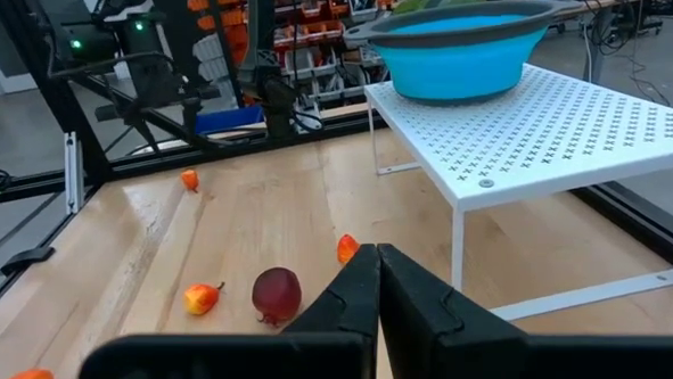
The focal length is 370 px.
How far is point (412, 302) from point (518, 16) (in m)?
0.47

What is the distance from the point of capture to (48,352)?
363 millimetres

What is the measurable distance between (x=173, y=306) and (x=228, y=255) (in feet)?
0.29

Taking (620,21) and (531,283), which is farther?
(620,21)

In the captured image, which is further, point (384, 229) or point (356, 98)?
point (356, 98)

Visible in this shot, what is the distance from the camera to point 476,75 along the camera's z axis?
1.176 feet

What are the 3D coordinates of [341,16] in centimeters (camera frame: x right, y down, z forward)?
(2.7, -102.0, 218.3)

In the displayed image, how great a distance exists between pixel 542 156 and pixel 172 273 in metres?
0.41

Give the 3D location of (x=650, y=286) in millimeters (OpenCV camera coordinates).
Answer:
(278, 85, 319)

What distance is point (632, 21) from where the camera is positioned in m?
2.67

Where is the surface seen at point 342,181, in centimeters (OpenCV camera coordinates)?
(0.9, -1.2, 58.2)

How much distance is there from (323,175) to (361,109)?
270mm

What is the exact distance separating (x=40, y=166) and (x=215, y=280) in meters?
3.51

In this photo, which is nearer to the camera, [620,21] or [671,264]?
[671,264]

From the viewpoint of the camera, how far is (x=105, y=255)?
0.50 metres

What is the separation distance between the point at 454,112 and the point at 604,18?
298.0cm

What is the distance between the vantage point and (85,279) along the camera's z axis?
0.46 metres

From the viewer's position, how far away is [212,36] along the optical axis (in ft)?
8.52

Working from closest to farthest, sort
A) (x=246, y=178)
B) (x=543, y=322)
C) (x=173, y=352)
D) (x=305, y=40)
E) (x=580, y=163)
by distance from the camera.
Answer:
(x=173, y=352), (x=580, y=163), (x=543, y=322), (x=246, y=178), (x=305, y=40)

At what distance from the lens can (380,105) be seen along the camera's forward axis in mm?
438

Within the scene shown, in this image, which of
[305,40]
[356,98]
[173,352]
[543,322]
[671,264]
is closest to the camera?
[173,352]

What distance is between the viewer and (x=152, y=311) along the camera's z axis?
392 millimetres

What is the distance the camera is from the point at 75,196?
25.16 inches
